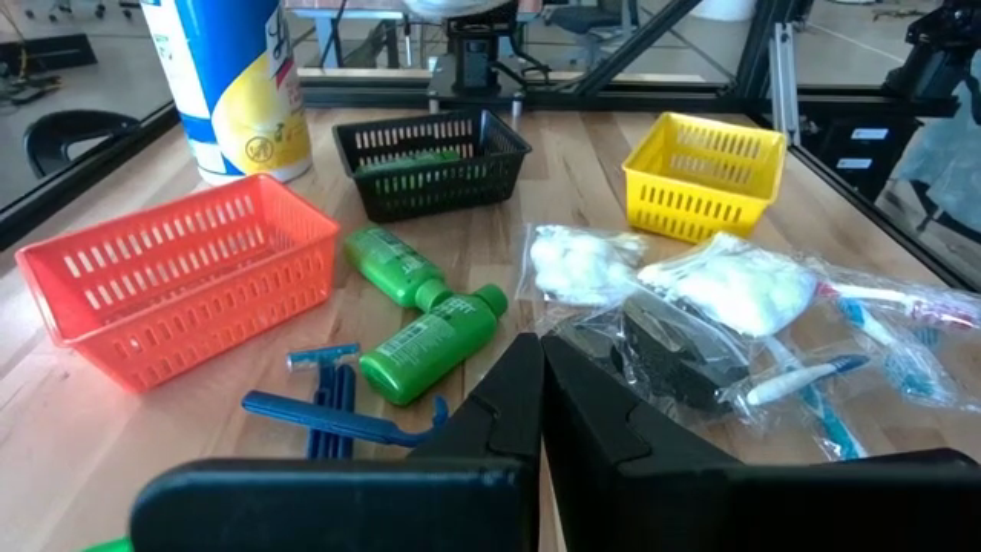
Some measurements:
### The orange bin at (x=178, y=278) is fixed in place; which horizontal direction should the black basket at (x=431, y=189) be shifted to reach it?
left

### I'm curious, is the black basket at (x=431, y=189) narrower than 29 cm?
yes

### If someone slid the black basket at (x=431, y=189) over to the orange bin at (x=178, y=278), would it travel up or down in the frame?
down

